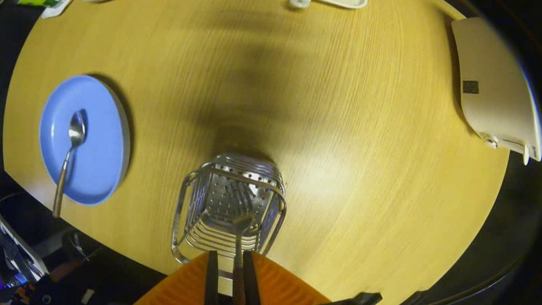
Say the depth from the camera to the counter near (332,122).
0.223m.

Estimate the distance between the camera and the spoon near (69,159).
0.229m.

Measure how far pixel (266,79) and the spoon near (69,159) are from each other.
0.316m.

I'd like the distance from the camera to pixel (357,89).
0.214m.

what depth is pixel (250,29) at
0.211m.

